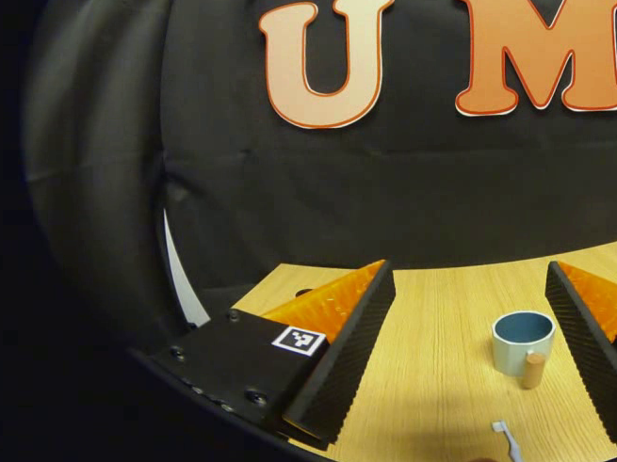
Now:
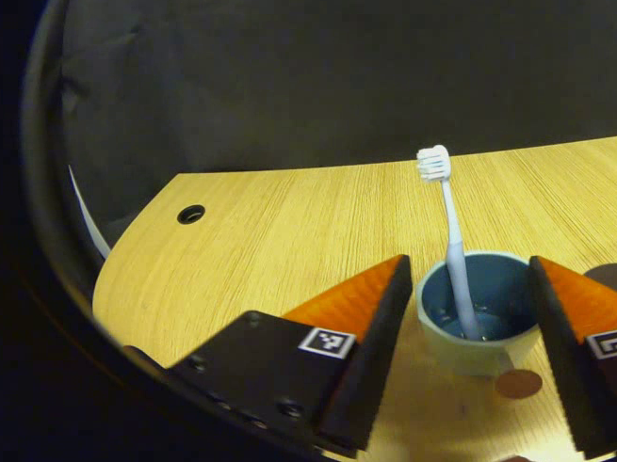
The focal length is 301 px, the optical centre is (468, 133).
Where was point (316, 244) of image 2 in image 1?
[414, 315]
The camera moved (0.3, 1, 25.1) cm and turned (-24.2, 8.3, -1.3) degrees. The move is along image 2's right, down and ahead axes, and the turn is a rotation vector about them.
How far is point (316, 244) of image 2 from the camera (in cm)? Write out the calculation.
Match in image 1: (414, 315)
Lens distortion: too large to triangulate
Depth by eye ≈ 31.4 cm
